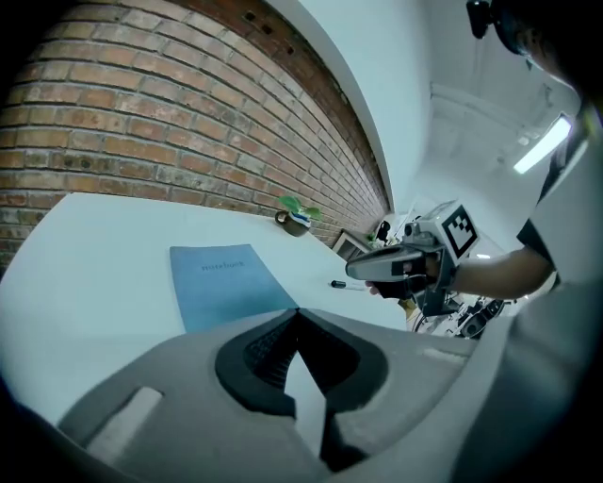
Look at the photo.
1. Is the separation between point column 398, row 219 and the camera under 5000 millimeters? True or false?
True
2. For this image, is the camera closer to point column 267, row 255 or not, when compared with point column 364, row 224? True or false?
True
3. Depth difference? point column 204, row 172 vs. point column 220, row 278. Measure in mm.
216 millimeters
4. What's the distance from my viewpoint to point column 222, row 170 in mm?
443 millimeters
